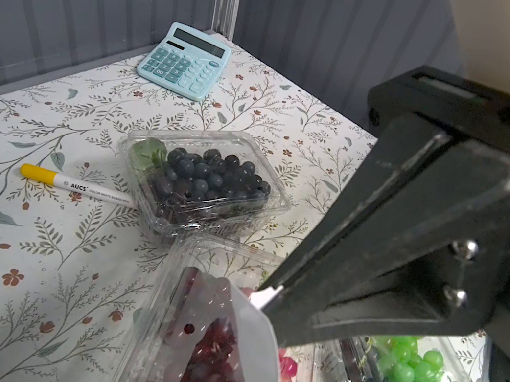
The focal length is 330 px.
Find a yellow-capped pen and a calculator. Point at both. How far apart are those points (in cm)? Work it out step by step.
Yellow-capped pen: at (35, 172), depth ≈ 37.3 cm
Calculator: at (185, 62), depth ≈ 59.1 cm
Offset in the image plane ≈ 24.4 cm
Depth offset = 59.1 - 37.3 = 21.8 cm
Straight-line distance = √(offset in the image plane² + depth offset²) = √(24.4² + 21.8²) = 32.7 cm
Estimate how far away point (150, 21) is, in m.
0.637
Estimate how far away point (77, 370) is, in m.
0.283
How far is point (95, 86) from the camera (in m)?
0.511
